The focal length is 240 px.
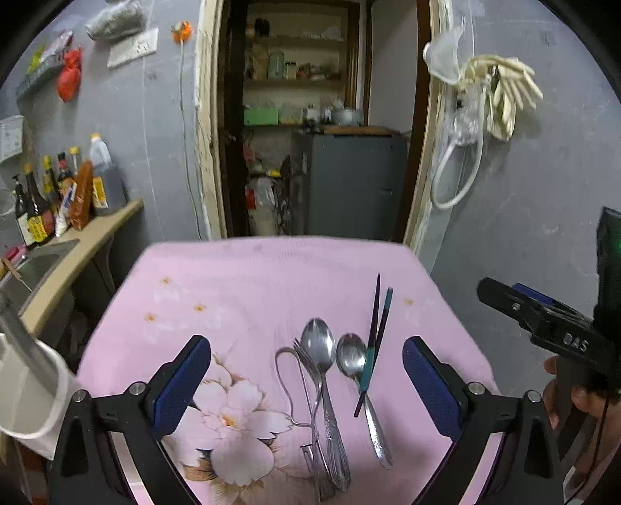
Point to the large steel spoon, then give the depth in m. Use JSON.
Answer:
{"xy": [319, 344], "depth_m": 0.219}

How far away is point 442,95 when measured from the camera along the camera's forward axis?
500mm

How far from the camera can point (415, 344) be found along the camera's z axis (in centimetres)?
9.7

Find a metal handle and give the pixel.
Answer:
(21, 346)

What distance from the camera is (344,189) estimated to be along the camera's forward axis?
3.389 feet

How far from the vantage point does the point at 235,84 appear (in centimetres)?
105.7

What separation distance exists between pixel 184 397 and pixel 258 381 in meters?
0.135

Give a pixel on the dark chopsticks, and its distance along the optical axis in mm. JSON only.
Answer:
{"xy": [375, 323], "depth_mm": 260}

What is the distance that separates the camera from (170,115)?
46.2cm

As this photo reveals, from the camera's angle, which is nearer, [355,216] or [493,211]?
[493,211]

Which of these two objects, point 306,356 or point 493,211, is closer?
point 306,356

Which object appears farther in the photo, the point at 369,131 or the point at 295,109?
the point at 295,109

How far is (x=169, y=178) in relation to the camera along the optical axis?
22.27 inches

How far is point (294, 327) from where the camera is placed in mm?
252

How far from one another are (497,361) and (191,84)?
117.7 centimetres

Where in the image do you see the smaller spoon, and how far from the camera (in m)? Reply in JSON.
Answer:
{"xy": [351, 356], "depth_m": 0.212}

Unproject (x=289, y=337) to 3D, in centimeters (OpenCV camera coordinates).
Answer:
(-1.8, 7.0, 24.2)

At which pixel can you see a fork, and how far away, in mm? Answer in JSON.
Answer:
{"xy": [307, 359], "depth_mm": 217}

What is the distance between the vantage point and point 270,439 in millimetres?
156

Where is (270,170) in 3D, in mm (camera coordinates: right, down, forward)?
(-278, -770, 1708)

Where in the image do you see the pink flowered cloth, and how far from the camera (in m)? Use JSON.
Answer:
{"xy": [241, 280], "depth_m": 0.302}

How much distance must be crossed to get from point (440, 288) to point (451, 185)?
40.2 cm

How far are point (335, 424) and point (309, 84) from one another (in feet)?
6.649
